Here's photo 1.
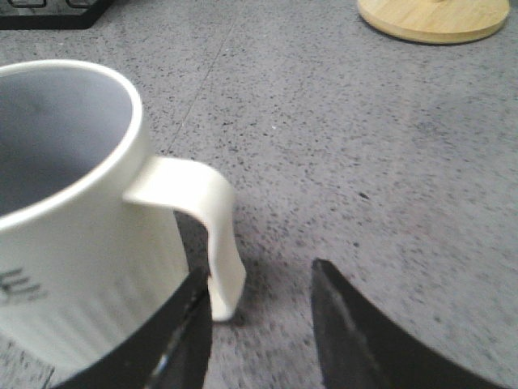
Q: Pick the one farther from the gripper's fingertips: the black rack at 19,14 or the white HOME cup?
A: the black rack
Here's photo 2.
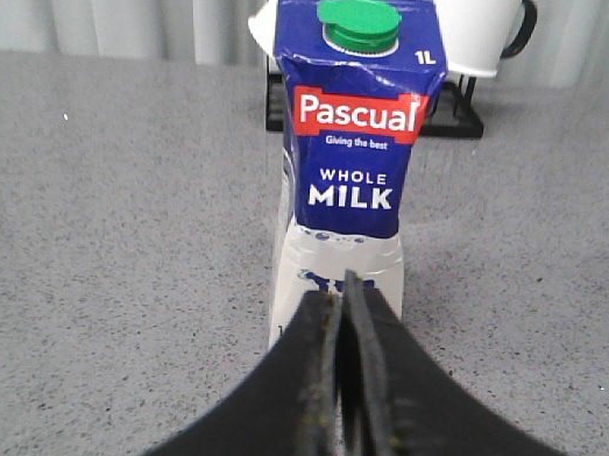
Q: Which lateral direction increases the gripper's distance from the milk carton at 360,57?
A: left
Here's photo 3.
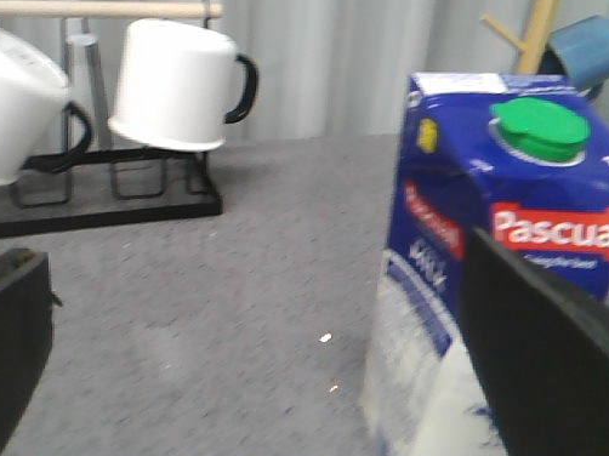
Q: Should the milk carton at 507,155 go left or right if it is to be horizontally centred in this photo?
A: left
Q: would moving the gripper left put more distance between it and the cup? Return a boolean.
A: false
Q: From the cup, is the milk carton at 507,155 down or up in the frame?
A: down
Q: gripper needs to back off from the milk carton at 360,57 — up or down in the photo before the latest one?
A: down
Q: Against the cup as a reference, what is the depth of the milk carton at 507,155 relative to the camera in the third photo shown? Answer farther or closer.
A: closer
